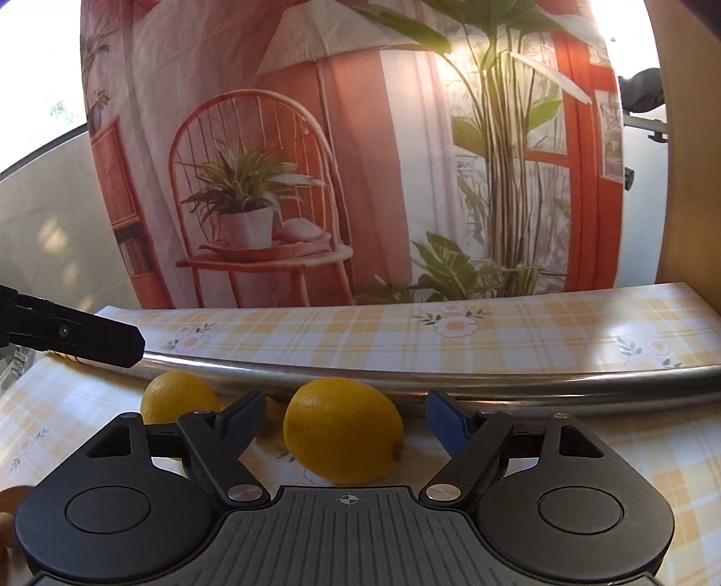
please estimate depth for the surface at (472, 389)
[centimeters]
roughly 18.0 centimeters

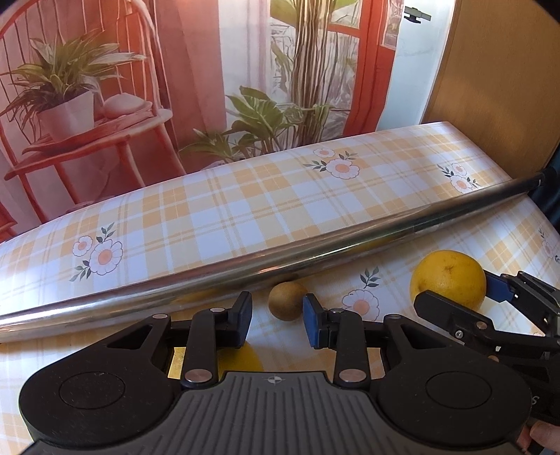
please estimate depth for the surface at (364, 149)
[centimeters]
roughly 32.5 centimeters

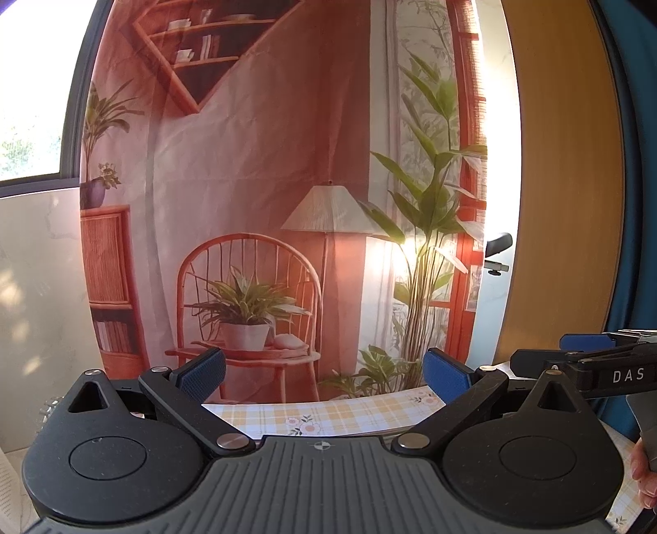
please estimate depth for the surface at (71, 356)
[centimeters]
roughly 89.3 centimeters

